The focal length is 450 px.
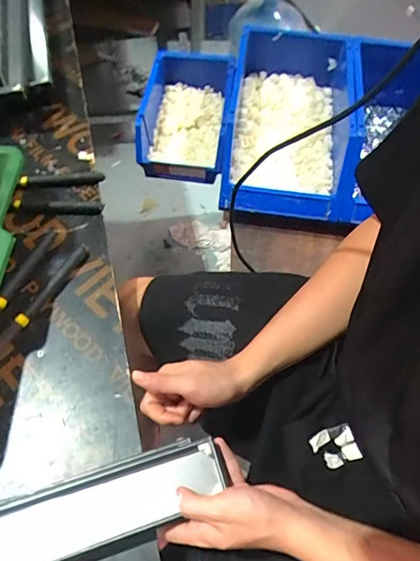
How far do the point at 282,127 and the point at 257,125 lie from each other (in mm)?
49

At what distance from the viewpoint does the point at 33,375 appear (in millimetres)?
515

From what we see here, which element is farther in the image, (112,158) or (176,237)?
(112,158)

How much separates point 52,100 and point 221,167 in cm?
28.5

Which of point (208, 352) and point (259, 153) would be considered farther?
point (259, 153)

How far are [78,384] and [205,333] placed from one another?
16.7 centimetres

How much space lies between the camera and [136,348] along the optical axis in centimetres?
65.6

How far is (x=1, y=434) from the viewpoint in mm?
478

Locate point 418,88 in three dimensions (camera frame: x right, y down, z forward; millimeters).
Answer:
(410, -377, 876)

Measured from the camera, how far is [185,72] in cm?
84.4

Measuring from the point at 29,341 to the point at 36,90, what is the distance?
0.39 meters

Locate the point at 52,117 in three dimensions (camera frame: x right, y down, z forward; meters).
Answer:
(-0.246, -0.255, 0.697)

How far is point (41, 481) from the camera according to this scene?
0.45m

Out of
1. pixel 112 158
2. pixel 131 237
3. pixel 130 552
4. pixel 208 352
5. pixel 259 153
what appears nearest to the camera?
pixel 130 552

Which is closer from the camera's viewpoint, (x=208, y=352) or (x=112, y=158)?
(x=208, y=352)

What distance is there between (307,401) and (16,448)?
12.36 inches

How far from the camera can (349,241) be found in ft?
1.72

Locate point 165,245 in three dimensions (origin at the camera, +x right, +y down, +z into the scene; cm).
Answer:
(-14.1, -11.0, 141.4)

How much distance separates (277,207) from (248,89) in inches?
10.75

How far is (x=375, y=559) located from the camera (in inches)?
14.47

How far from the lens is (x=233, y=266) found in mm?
733

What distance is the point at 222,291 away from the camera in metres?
0.59

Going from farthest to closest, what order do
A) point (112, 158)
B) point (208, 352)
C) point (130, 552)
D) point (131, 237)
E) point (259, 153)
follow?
point (112, 158)
point (131, 237)
point (259, 153)
point (208, 352)
point (130, 552)
